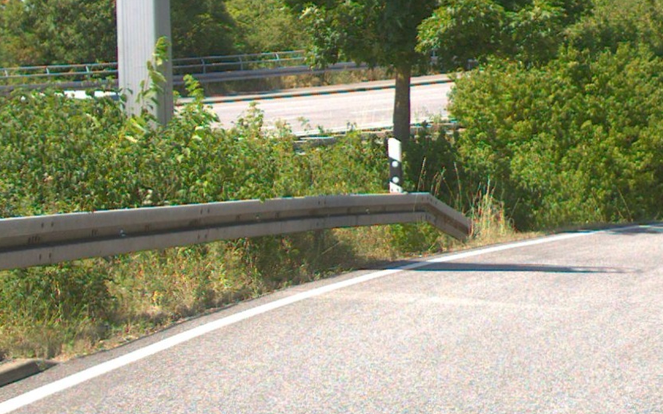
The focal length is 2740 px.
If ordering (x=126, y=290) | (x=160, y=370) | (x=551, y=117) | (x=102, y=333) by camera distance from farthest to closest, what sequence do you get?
(x=551, y=117) → (x=126, y=290) → (x=102, y=333) → (x=160, y=370)

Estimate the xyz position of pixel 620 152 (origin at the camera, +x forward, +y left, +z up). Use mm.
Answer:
(41918, -4430, 831)

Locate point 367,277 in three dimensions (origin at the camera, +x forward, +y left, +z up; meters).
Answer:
(23.54, -0.31, -0.60)

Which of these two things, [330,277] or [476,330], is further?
[330,277]

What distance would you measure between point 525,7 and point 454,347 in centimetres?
1576

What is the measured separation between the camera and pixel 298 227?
2313 cm

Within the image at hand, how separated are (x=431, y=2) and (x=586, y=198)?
309 inches

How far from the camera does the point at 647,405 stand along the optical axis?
14220mm

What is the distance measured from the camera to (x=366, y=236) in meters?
25.9

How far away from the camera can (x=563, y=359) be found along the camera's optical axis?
656 inches

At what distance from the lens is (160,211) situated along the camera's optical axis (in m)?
21.6

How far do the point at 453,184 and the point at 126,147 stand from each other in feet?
41.4

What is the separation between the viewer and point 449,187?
33.8 meters

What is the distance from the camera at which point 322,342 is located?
17.3m

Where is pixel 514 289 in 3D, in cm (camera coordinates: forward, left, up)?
(2257, -150, -68)

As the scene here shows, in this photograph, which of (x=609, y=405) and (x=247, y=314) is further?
(x=247, y=314)

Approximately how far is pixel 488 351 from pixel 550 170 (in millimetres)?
23161

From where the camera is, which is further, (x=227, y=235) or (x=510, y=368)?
(x=227, y=235)

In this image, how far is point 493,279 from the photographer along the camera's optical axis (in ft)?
78.1

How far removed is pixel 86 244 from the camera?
17.6 meters

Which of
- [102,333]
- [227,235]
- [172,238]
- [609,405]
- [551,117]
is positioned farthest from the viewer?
[551,117]

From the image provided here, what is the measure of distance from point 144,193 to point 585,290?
393cm

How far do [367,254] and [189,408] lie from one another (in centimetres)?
1189
